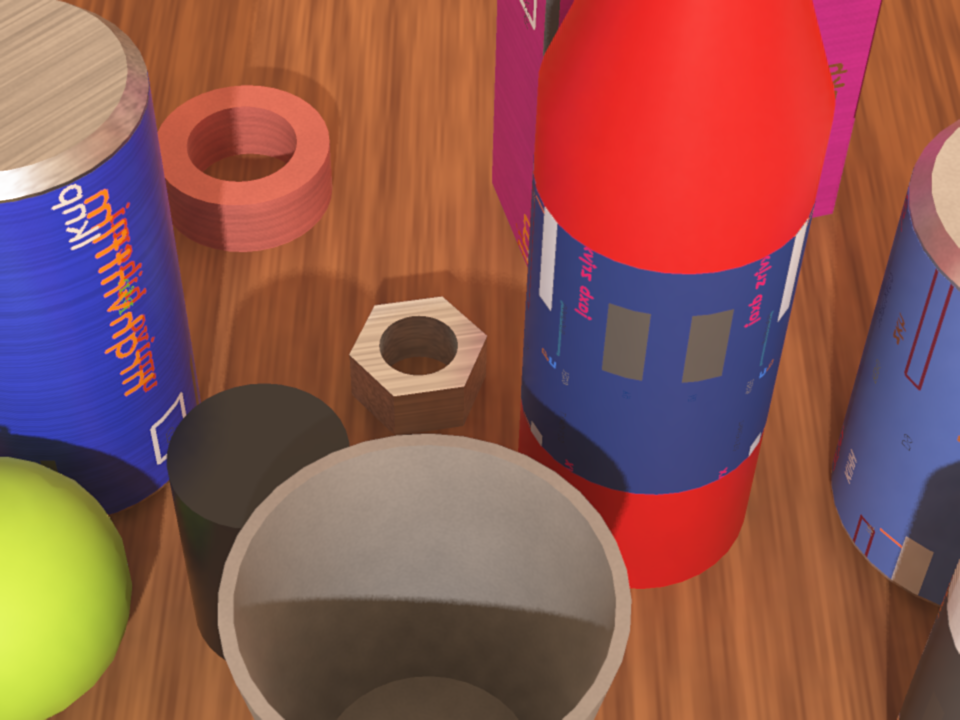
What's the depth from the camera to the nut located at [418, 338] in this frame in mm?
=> around 491 mm
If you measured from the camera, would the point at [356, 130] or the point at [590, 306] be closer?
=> the point at [590, 306]
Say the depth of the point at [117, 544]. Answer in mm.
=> around 410 mm
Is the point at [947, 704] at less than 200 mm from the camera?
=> no
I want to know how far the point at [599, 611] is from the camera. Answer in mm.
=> around 367 mm
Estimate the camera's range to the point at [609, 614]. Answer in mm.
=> around 359 mm
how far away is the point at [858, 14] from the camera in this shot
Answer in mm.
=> around 476 mm
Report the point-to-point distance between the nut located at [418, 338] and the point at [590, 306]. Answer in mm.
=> around 121 mm
